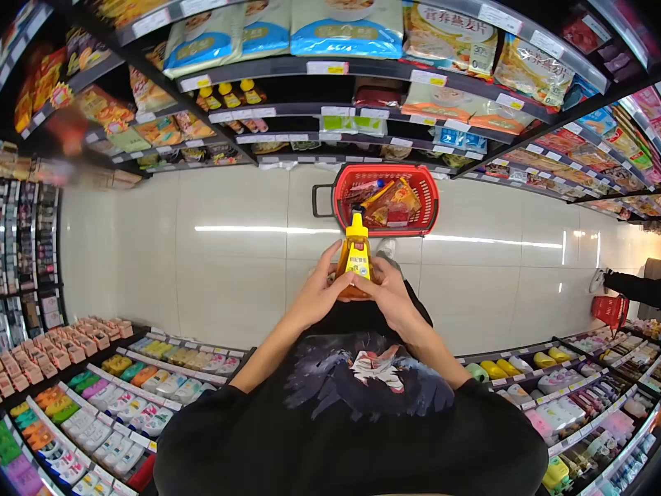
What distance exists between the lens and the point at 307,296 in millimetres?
396

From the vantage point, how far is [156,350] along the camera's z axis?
120.4 cm

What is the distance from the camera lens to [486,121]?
2.224 ft

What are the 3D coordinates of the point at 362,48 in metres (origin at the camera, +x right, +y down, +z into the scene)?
(0.076, -0.453, 0.442)

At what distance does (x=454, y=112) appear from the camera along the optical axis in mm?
672

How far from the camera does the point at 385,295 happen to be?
0.395m

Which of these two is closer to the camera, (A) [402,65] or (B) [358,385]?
(B) [358,385]

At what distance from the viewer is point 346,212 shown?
133.8 cm

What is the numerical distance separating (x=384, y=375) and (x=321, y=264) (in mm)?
208

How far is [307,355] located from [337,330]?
637 millimetres

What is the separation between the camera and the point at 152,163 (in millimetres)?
1213

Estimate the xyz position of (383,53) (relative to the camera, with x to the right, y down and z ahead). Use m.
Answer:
(0.122, -0.442, 0.444)

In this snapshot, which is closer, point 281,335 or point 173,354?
point 281,335

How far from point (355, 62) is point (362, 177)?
0.611 meters

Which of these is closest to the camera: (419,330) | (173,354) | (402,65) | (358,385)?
(358,385)

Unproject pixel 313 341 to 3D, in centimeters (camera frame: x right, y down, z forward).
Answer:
(-2.7, 15.2, 39.5)

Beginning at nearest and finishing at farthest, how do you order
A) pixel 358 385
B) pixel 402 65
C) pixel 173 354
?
1. pixel 358 385
2. pixel 402 65
3. pixel 173 354

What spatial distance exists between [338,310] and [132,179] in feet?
4.944

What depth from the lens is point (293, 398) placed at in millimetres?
251

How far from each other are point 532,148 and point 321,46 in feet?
2.947

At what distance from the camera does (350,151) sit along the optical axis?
51.12 inches

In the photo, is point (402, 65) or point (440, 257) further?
point (440, 257)

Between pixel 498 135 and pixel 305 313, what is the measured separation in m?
0.924
